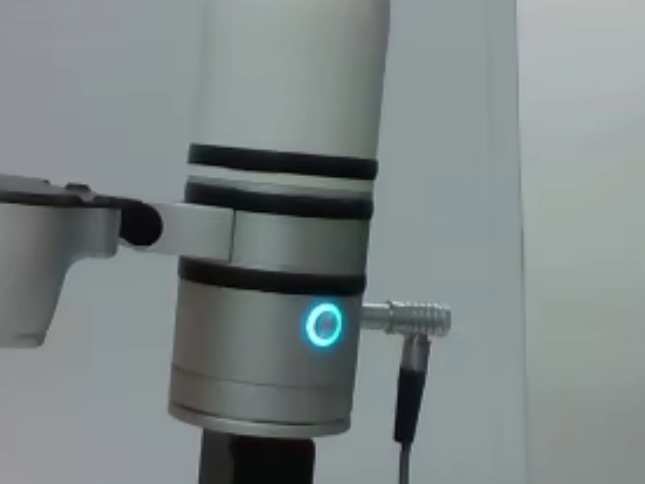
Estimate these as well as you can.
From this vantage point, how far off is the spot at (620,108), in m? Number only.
2.585
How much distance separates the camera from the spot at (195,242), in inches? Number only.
16.0
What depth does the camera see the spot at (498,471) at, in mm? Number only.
843
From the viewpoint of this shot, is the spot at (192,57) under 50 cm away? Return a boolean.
false
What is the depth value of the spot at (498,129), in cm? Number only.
83.0
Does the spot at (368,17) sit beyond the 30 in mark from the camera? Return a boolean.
false
